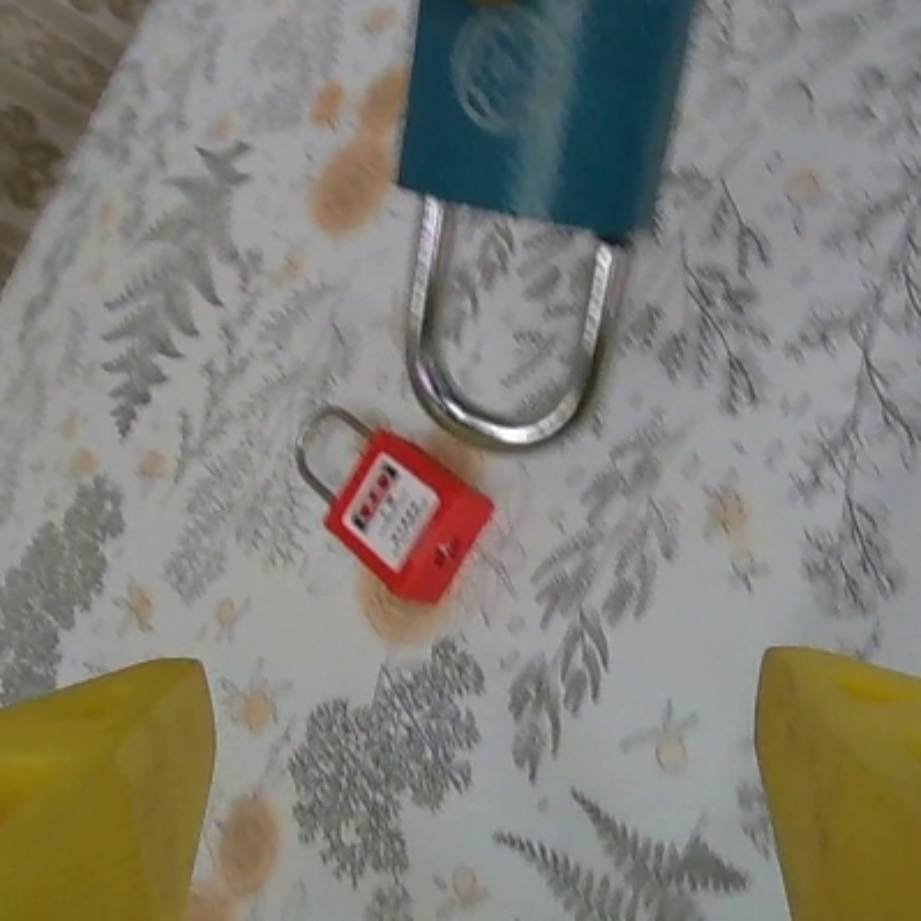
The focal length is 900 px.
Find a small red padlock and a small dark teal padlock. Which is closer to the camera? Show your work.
Small red padlock: pixel (409, 518), depth: about 28.0 cm
Small dark teal padlock: pixel (541, 100), depth: about 7.3 cm
Compare the depths: 7.3 < 28.0
Answer: small dark teal padlock
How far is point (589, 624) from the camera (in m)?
0.255
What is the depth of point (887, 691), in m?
0.079
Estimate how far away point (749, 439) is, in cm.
24.5
